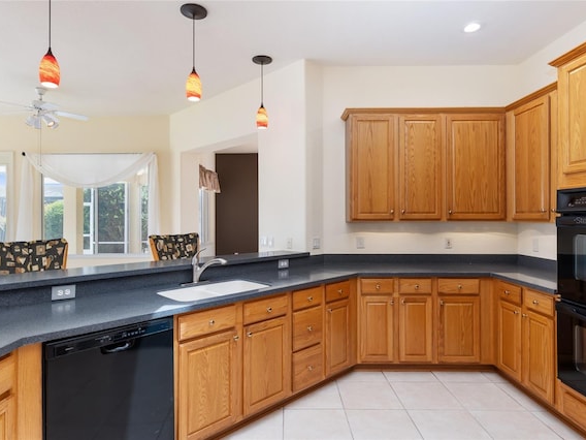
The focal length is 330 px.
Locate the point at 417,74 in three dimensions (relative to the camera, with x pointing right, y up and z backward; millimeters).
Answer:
(1298, 1518, -3493)

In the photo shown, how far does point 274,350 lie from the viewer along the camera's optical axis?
2.28m

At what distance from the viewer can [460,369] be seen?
3003 mm

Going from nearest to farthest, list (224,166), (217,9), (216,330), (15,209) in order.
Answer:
(216,330)
(217,9)
(15,209)
(224,166)

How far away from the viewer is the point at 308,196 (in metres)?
3.32

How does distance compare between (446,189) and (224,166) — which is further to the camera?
(224,166)

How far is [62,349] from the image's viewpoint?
54.3 inches

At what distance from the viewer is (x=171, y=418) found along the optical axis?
1737 millimetres

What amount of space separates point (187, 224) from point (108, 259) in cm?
132

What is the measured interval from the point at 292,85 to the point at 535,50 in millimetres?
2290

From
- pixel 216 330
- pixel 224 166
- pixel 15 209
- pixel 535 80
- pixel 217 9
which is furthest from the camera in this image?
pixel 224 166

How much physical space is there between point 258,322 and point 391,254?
1860 millimetres

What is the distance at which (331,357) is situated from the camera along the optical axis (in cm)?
271

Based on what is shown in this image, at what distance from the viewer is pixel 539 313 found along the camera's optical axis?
2403 mm

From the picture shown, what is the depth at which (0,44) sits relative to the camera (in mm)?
2880

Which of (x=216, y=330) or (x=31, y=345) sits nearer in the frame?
(x=31, y=345)

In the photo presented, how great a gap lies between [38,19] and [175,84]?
4.86 feet

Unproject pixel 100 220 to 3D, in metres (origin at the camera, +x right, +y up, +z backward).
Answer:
(-3.02, -0.01, -5.07)

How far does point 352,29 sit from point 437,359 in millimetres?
2907

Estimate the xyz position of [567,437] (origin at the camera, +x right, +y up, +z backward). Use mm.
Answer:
(1716, -1357, -2115)

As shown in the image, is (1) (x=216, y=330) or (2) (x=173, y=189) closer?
(1) (x=216, y=330)

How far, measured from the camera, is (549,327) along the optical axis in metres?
2.31

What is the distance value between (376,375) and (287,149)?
7.55ft
